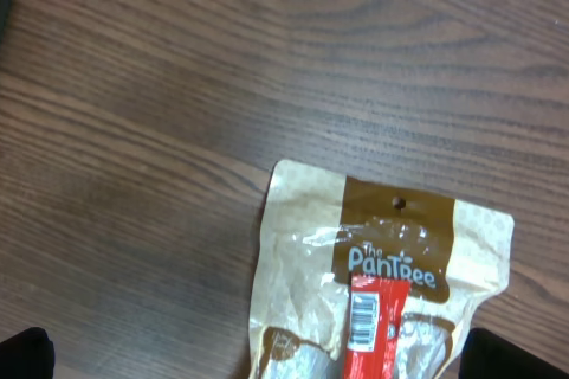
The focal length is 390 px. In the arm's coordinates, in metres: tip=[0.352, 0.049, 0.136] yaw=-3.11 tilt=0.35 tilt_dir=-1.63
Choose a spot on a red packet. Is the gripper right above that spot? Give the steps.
Red packet: at (380, 294)
Where the gripper would land: (241, 242)
Gap right in the picture ≈ 0.076 m
Gap up in the picture ≈ -0.022 m
Picture right, in the arm's axes = (cos(yaw), sin(yaw)) = (cos(-3.11), sin(-3.11)) = (-1.000, -0.032)
Picture up, in the arm's axes = (-sin(yaw), cos(yaw)) = (0.032, -1.000)
Move = gap right · picture right + gap up · picture up = 0.076 · (-1.000, -0.032) + (-0.022) · (0.032, -1.000) = (-0.077, 0.020) m
Target = tip + move = (0.352, 0.049) + (-0.077, 0.020) = (0.275, 0.069) m
Length of the move = √((-0.077)² + 0.020²) = 0.080 m
Lined up (within 0.02 m)? 0.080 ≥ 0.02, so no
